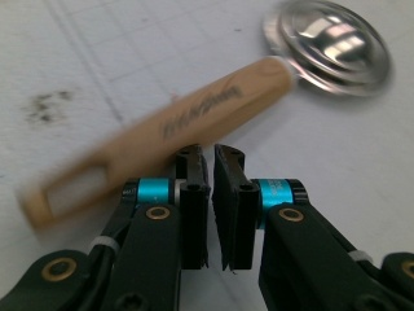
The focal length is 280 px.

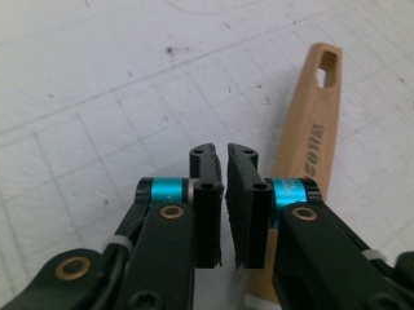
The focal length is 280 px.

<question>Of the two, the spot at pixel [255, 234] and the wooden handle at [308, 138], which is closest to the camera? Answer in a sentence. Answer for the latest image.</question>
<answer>Between the wooden handle at [308, 138] and the spot at pixel [255, 234], the nearer to the camera turns out to be the spot at pixel [255, 234].</answer>
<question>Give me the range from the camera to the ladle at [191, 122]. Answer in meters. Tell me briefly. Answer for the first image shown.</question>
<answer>The depth of the ladle at [191, 122] is 0.099 m.</answer>
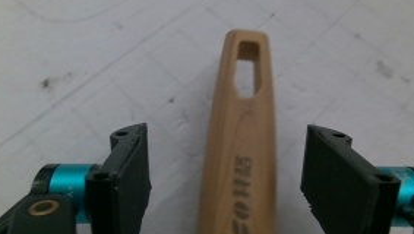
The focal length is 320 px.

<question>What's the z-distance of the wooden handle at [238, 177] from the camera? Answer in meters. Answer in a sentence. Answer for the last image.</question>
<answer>The wooden handle at [238, 177] lies at roughly 0.095 m from the camera.</answer>
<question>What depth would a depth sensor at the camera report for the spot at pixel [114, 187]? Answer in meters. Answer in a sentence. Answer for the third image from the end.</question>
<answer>From the look of it, the spot at pixel [114, 187] is 0.090 m from the camera.</answer>
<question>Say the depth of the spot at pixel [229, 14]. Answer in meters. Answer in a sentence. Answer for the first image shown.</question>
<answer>The camera sees the spot at pixel [229, 14] at a depth of 0.168 m.</answer>
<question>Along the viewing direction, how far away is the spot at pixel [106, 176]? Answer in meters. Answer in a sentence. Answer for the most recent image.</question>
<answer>The spot at pixel [106, 176] lies at roughly 0.069 m from the camera.</answer>
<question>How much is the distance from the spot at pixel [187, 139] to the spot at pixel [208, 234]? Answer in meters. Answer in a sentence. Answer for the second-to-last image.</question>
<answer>The 3D distance between the spot at pixel [187, 139] and the spot at pixel [208, 234] comes to 0.065 m.</answer>
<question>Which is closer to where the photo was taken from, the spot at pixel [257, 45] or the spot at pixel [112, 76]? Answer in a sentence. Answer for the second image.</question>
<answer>Out of the spot at pixel [257, 45] and the spot at pixel [112, 76], closest to the camera is the spot at pixel [112, 76].</answer>
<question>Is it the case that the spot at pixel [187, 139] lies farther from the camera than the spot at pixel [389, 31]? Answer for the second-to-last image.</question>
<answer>No</answer>
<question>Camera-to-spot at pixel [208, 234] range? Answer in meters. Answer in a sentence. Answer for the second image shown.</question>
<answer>Measured from the camera, the spot at pixel [208, 234] is 0.078 m away.</answer>
